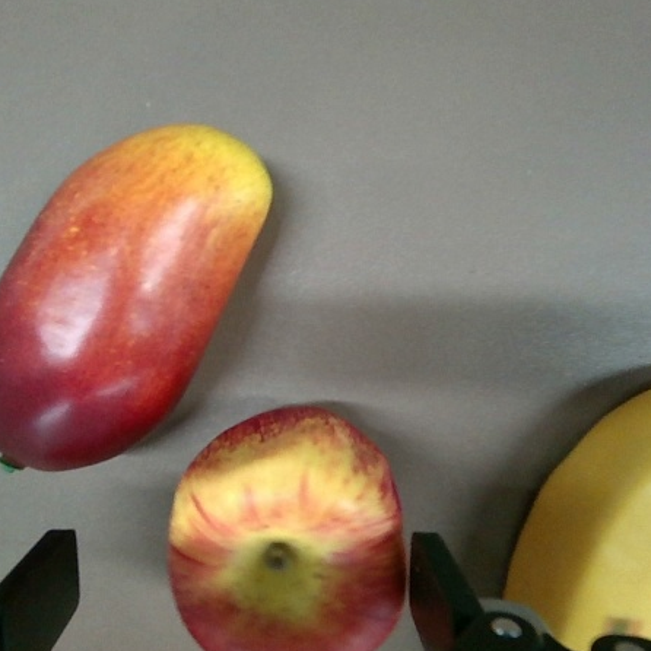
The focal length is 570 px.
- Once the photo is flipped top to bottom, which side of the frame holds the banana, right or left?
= right
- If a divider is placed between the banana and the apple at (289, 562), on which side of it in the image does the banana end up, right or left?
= right
